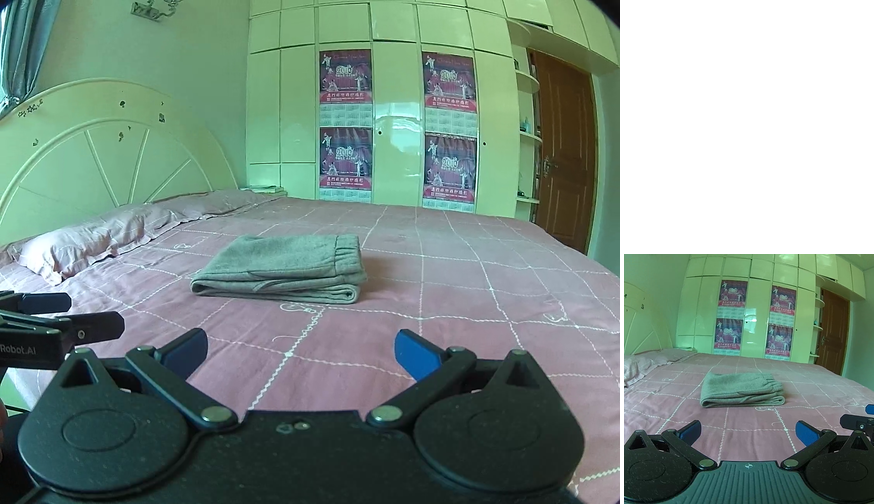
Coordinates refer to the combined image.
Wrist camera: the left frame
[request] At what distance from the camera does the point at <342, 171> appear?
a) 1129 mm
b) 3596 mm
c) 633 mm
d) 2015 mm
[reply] d
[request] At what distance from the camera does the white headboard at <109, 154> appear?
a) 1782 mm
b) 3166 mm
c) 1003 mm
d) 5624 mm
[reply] c
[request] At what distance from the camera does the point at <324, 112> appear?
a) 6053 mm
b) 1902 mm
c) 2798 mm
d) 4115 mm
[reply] b
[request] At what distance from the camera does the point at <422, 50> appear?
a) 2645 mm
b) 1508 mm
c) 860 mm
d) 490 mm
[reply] b
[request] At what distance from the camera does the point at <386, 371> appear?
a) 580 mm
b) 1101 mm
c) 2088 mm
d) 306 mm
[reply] d
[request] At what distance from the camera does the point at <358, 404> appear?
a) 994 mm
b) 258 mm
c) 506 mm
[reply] b
